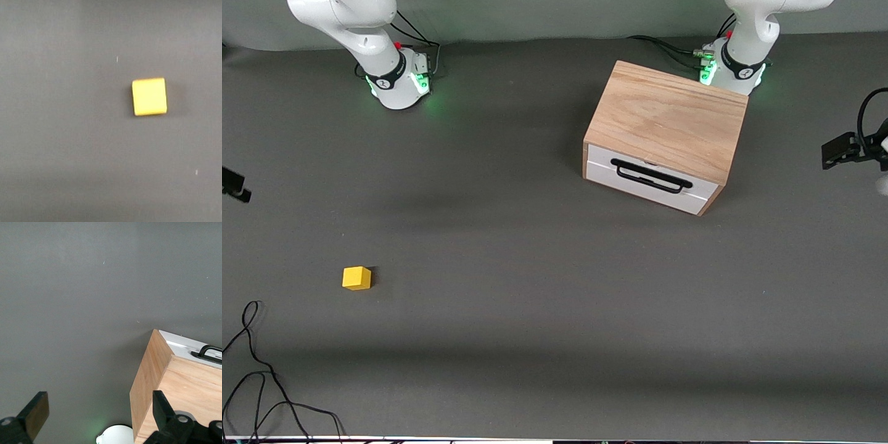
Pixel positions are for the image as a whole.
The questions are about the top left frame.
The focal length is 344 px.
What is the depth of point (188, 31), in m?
0.563
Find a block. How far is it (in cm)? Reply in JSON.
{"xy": [148, 98], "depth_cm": 55.0}
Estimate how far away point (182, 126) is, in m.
0.585
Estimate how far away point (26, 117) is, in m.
0.586
